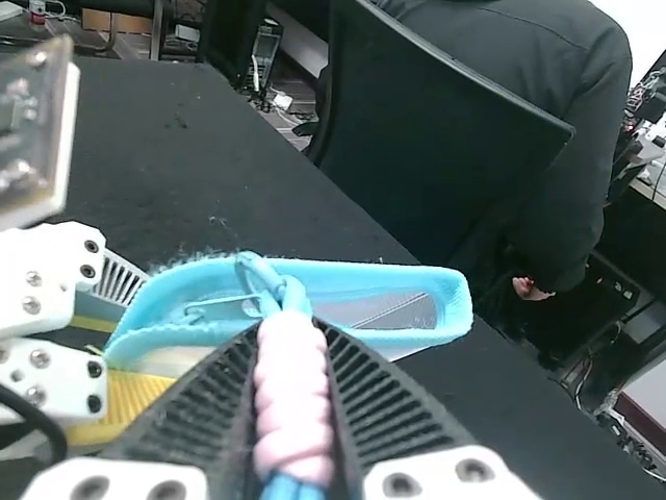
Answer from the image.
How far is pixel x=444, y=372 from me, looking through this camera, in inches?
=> Approximately 16.8 inches
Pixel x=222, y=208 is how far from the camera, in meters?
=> Approximately 0.474 meters
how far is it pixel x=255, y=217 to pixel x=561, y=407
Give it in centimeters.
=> Approximately 35.0 centimeters
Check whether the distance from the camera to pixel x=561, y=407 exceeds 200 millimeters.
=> Yep
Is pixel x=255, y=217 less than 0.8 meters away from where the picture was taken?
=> Yep
